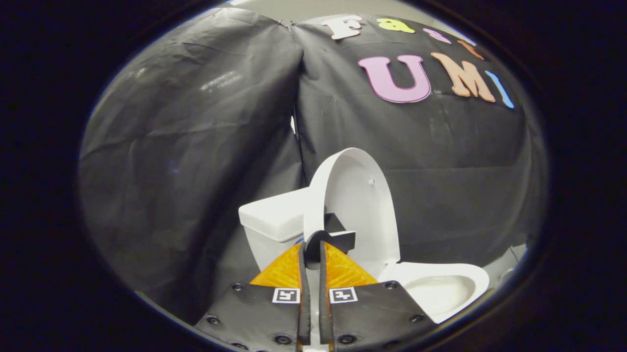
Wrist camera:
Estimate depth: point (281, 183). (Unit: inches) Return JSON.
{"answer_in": 21.8}
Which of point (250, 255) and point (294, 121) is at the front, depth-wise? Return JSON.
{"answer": "point (250, 255)"}
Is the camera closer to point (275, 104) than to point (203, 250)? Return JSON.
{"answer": false}
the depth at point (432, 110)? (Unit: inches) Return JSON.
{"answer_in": 17.9}
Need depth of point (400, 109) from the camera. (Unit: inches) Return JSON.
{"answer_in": 20.2}
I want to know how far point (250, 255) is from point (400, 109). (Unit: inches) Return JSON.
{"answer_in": 31.0}
